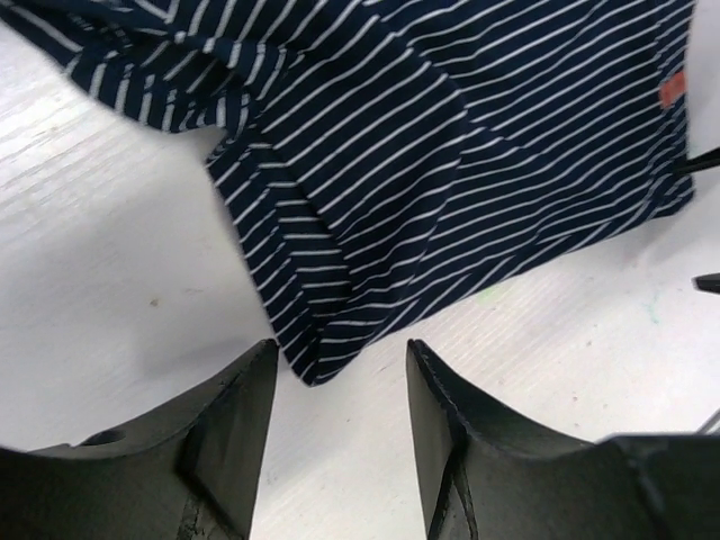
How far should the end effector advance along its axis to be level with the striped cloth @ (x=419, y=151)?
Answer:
about 2.1 in
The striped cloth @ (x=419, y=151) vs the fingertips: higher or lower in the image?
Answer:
higher
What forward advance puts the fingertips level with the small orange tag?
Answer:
about 4.6 in
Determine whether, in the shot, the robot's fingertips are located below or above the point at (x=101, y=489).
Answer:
above
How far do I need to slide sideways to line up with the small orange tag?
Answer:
right by 6.0 in
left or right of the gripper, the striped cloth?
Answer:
right
